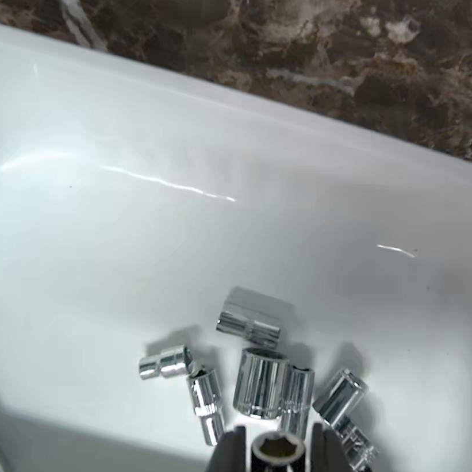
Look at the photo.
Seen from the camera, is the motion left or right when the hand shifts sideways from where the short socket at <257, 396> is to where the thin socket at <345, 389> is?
right
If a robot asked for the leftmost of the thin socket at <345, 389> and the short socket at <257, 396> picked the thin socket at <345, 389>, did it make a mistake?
yes
